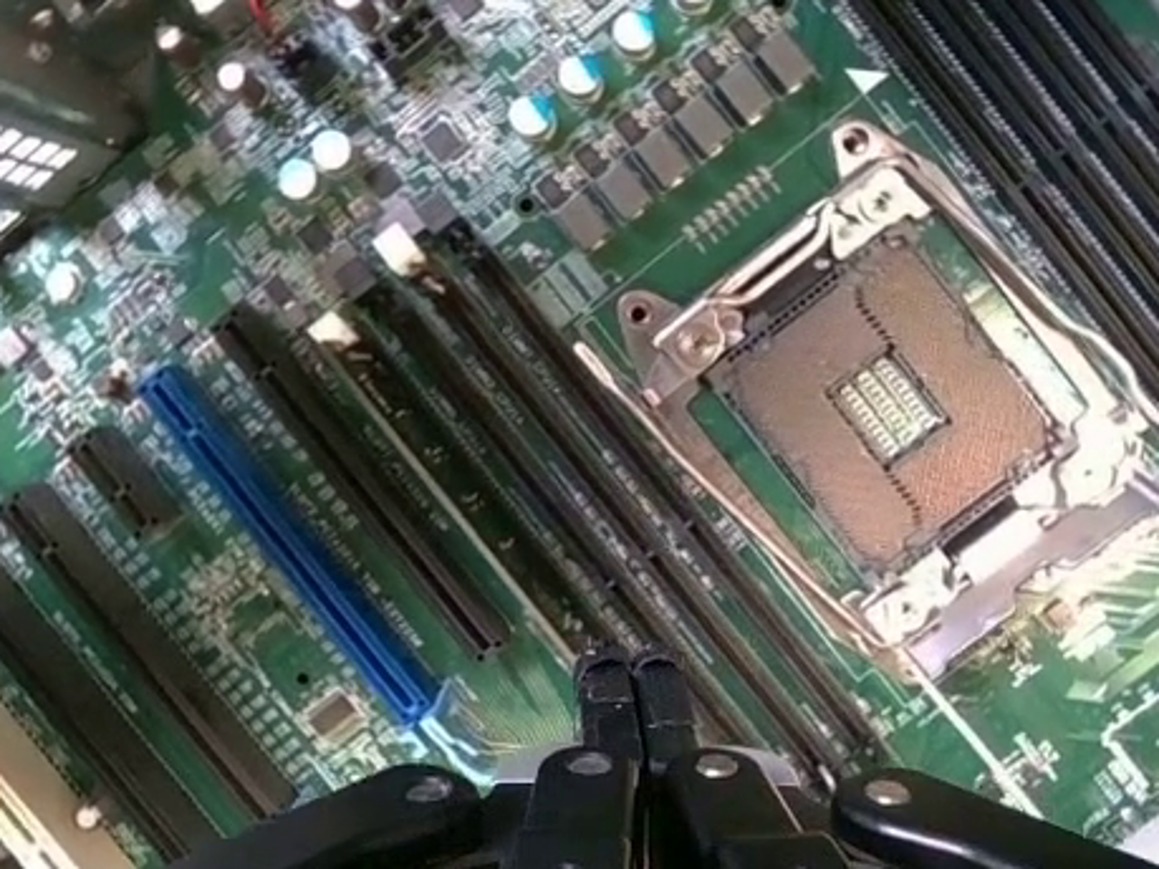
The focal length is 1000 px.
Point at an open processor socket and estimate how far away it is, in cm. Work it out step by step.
Location: (885, 397)
Edges: (765, 246), (1024, 579)
Apparent span = √((1024 − 765)² + (579 − 246)²) = 422 px
Actual span ≈ 8.4 cm
Depth = focal length × actual span ÷ apparent span = 1000 × 8.4 ÷ 422 = 19.9 cm
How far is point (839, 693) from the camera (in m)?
0.207
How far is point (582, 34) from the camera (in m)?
0.206
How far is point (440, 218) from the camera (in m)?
0.190
